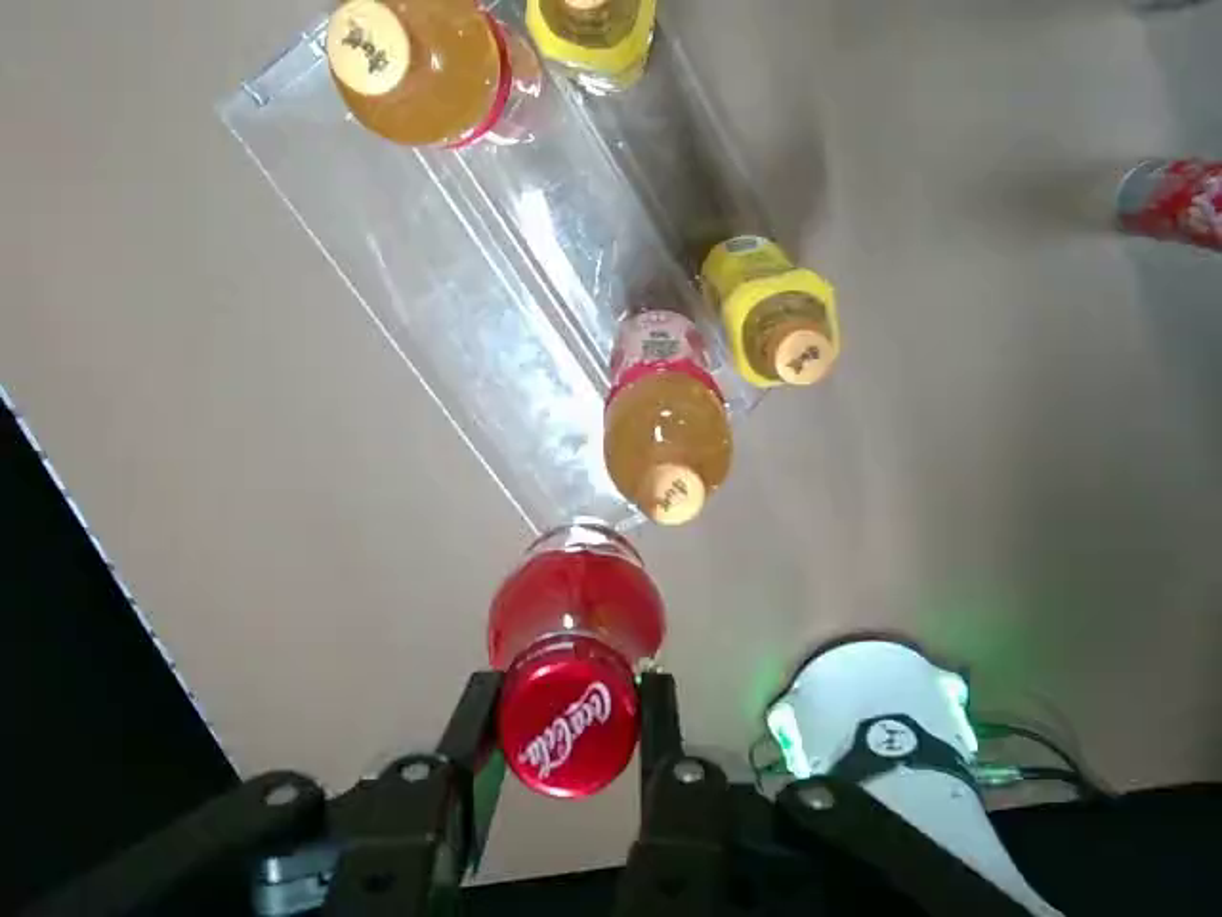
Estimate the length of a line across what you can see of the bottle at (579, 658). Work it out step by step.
Physical span ≈ 3.9 cm
Edge pixels: (489, 658), (652, 658)
Span in the image = 652 - 489 = 163 px
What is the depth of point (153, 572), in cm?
69.9
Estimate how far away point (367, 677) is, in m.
0.743
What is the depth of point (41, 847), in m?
0.638
